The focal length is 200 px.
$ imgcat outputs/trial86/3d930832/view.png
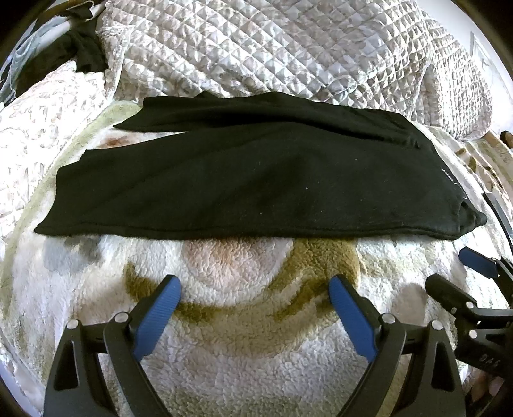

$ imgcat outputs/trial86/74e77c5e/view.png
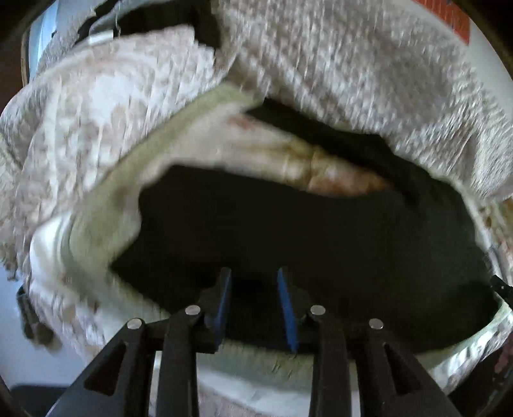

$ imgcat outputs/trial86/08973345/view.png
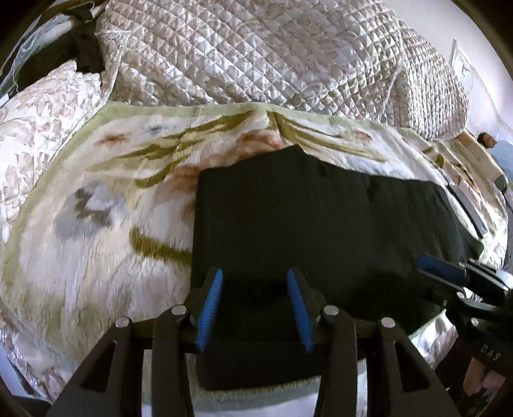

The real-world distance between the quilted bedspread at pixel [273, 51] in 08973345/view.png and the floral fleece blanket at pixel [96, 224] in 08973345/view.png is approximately 50.2 cm.
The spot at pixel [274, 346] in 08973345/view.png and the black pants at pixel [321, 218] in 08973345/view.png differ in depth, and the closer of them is the spot at pixel [274, 346] in 08973345/view.png.
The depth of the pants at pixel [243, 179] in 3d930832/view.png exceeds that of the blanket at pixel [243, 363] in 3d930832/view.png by 7.4 cm.
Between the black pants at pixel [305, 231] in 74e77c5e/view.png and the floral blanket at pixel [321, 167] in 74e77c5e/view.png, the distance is 13.9 cm.
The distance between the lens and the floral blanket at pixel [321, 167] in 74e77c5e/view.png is 27.0 cm.
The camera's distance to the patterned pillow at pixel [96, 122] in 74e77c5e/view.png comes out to 14.8 cm.
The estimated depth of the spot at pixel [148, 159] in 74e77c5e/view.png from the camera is 19.8 cm.
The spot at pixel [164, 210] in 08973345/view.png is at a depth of 17.9 cm.
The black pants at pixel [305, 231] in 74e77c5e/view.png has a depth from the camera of 17.5 cm.
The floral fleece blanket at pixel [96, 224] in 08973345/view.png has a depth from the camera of 14.2 cm.
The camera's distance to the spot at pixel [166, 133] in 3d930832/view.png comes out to 23.7 cm.
